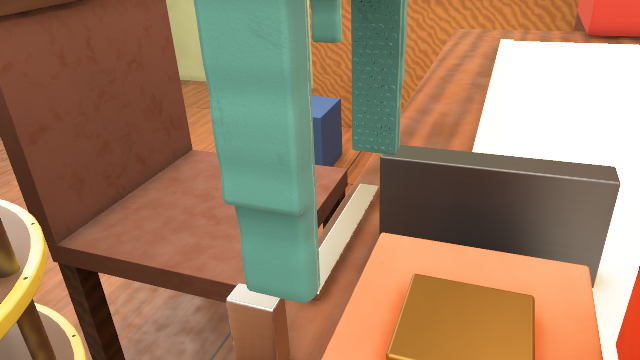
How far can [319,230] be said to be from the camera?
1919 millimetres

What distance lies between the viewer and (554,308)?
0.818 ft

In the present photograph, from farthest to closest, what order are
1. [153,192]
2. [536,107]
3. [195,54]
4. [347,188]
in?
[195,54] → [347,188] → [153,192] → [536,107]

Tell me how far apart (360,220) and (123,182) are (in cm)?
84.3

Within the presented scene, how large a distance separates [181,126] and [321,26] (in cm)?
103.8

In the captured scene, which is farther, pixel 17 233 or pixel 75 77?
pixel 75 77

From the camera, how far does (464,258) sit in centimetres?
28.9

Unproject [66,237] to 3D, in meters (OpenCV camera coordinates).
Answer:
(-0.536, 0.122, 1.048)

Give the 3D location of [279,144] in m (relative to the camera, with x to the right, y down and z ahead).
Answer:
(-0.011, -0.009, 0.132)

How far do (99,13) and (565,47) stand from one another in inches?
40.21

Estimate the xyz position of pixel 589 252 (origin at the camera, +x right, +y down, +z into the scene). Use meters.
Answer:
(0.212, 0.057, 0.391)

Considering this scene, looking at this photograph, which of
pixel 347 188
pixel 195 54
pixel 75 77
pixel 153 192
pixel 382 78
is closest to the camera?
pixel 382 78

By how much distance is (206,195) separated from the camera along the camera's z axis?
3.896ft

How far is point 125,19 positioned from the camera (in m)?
1.13

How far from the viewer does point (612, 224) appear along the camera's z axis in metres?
0.48

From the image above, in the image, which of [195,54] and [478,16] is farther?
[195,54]

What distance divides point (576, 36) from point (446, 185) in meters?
1.07

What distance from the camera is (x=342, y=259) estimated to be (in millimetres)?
475

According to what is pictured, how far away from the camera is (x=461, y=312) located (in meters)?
0.23

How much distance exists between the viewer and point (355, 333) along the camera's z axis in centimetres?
24.1

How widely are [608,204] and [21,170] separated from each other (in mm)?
986

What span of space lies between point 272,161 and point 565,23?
8.130 feet

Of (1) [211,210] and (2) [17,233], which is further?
(1) [211,210]
